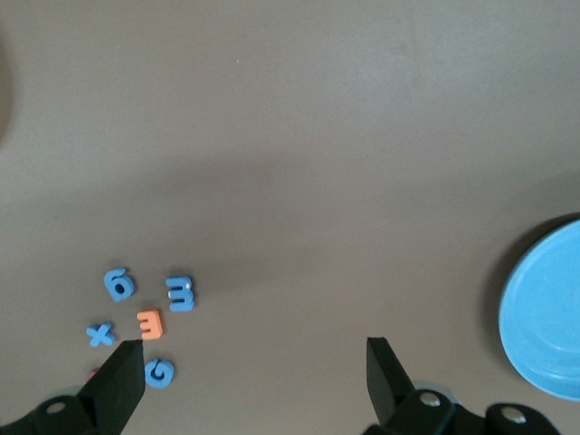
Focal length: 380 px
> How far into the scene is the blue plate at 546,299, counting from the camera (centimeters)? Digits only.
37.8
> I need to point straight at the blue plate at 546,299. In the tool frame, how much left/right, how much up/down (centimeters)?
28.1 right / 5.7 down
